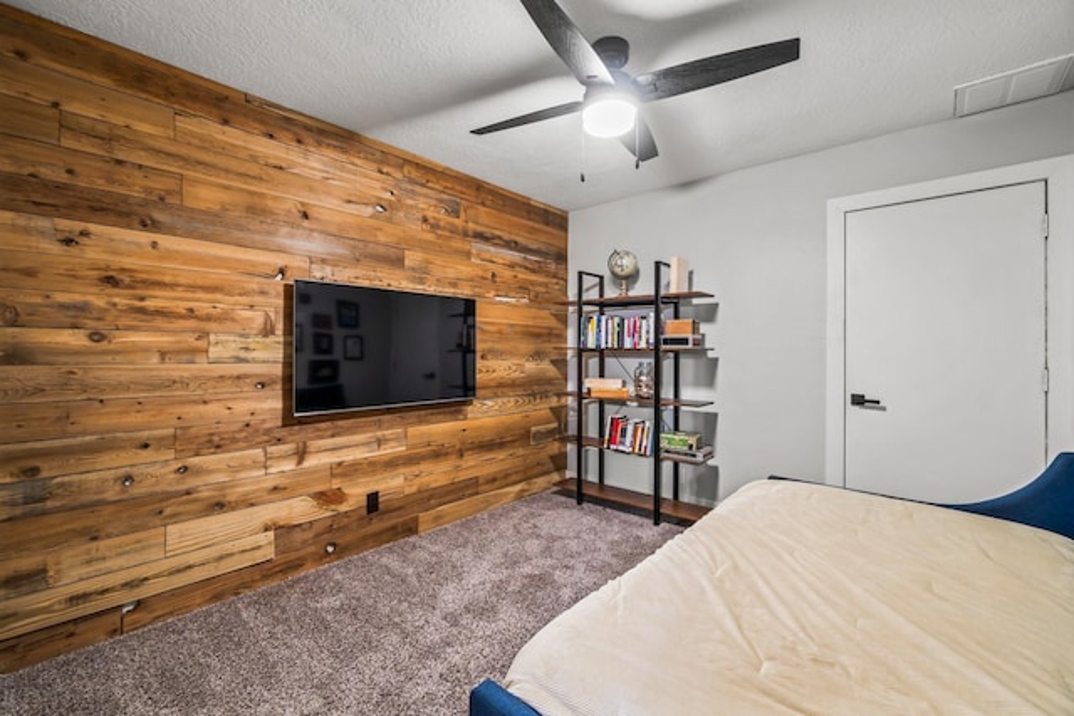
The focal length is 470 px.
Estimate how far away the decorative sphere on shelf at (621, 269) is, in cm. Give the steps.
Edges: (623, 249), (623, 295)
Actual size: about 37.6 cm
Size in pixels = 295 - 249 = 46 px
Distance = focal length * actual size / size in pixels = 470 * 37.6 / 46 = 384.2 cm
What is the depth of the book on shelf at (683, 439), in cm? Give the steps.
Edges: (660, 439), (700, 442)
Actual size: about 28.4 cm
Size in pixels = sqrt((700 - 660)^2 + (442 - 439)^2) = 40 px
Distance = focal length * actual size / size in pixels = 470 * 28.4 / 40 = 333.7 cm
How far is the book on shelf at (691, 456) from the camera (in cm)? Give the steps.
Edges: (662, 455), (714, 454)
Actual size: about 36.8 cm
Size in pixels = sqrt((714 - 662)^2 + (455 - 454)^2) = 52 px
Distance = focal length * actual size / size in pixels = 470 * 36.8 / 52 = 332.6 cm
